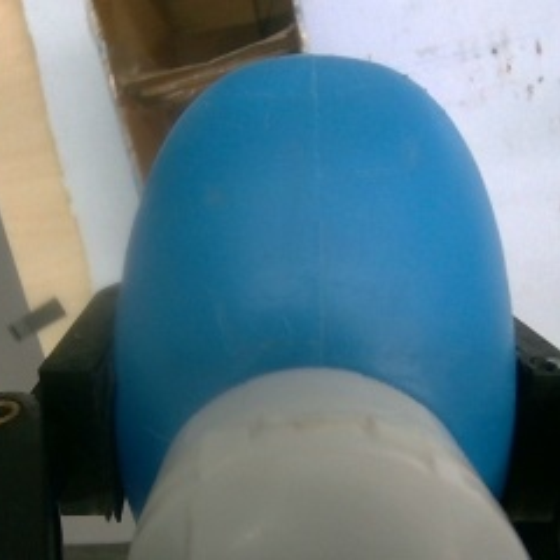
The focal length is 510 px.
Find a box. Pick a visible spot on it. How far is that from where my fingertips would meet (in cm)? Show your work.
Where the fingertips would meet: at (279, 314), depth ≈ 11.4 cm
Box: at (192, 47), depth ≈ 41.1 cm
Forward = object depth - fingertip depth = 41.1 - 11.4 = 29.7 cm
Right of the fingertips ≈ -4.5 cm
Down from the fingertips ≈ -19.7 cm
Straight-line distance = √(forward² + right² + down²) = √(29.7² + (-4.5)² + (-19.7)²) = 35.9 cm
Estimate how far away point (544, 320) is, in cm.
43.1
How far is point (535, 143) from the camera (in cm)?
40.0
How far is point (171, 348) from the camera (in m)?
0.071
